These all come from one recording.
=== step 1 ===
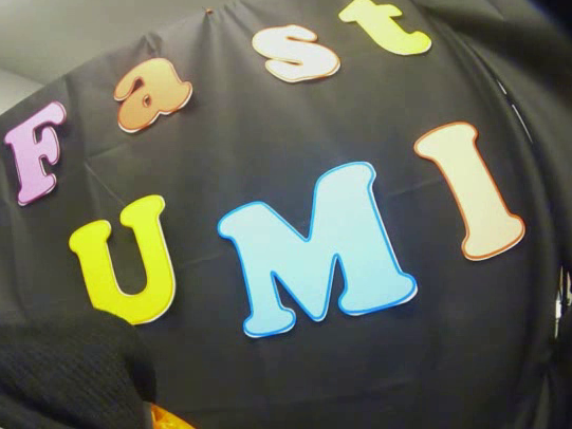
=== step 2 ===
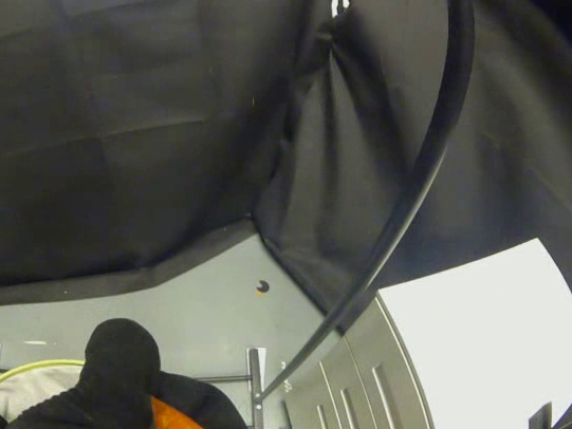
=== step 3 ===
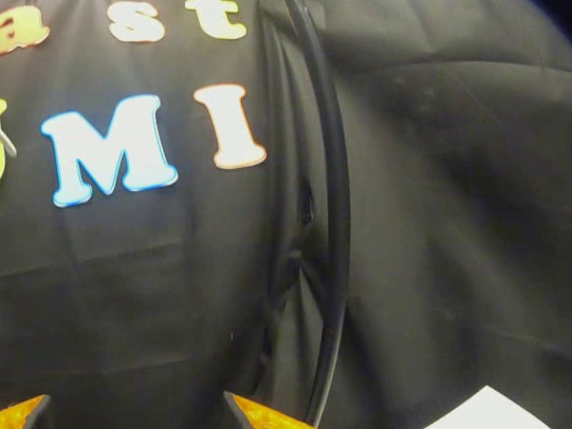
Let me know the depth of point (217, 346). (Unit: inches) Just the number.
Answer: 35.0
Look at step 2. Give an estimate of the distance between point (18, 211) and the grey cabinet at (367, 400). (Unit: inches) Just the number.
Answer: 35.0
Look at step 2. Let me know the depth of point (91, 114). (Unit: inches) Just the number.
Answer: 25.2
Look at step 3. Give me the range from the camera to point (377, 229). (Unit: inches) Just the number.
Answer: 32.9
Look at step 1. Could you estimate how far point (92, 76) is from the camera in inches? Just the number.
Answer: 33.0
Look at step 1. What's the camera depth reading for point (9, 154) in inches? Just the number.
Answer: 31.0
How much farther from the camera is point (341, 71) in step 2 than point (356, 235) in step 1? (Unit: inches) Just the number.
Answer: 9.1
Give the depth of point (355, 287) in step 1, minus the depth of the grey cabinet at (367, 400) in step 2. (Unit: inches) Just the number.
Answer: 7.8
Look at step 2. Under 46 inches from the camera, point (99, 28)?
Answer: Yes
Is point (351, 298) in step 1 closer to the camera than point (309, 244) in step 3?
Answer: Yes
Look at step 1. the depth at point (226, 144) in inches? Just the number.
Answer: 28.2
